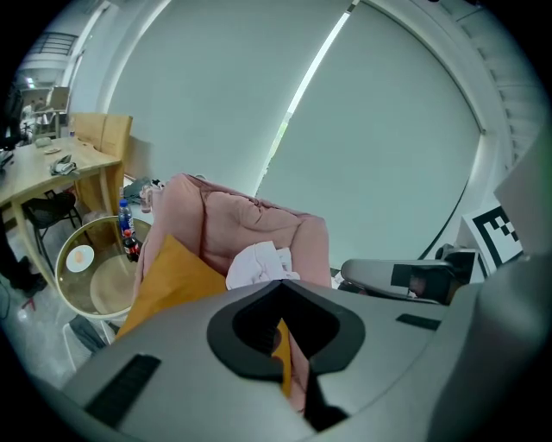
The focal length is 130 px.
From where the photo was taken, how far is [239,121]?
579 millimetres

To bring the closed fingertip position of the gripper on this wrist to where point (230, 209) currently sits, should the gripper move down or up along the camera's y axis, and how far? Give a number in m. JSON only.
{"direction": "up", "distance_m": 0.087}

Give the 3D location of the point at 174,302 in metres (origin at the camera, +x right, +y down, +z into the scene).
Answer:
(-0.182, 0.147, 0.172)

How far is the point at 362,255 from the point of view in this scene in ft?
2.80

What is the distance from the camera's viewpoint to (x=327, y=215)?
74.0 centimetres

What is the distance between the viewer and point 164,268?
0.665 ft

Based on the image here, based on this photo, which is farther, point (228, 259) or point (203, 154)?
point (203, 154)

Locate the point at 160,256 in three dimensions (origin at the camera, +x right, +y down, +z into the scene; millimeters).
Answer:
(-253, 81, 221)

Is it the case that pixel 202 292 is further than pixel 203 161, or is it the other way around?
pixel 203 161

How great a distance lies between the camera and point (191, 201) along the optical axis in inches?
13.54

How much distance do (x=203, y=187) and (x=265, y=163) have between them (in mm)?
379

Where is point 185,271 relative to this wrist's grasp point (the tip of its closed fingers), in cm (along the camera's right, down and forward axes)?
(-19.8, 5.4, 11.7)

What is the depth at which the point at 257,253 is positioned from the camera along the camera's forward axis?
1.311 ft

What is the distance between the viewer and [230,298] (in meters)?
0.07

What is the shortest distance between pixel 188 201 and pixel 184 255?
0.540 ft

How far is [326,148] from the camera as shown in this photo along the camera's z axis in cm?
59.1

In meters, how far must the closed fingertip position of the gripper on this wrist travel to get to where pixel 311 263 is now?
0.42

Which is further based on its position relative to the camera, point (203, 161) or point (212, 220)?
point (203, 161)

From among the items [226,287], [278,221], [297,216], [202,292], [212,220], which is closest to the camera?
[202,292]

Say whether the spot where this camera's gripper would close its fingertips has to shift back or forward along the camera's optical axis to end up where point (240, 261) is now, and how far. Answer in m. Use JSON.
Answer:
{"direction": "forward", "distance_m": 0.269}

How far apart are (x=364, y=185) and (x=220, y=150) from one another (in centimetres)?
84.3

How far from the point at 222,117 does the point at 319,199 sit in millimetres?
706

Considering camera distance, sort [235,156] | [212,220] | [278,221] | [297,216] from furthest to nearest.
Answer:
1. [235,156]
2. [297,216]
3. [278,221]
4. [212,220]

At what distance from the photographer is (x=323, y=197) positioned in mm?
697

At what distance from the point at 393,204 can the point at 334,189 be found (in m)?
0.45

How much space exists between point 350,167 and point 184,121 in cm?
100.7

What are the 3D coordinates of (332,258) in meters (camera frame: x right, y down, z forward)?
(0.396, 0.278, 0.871)
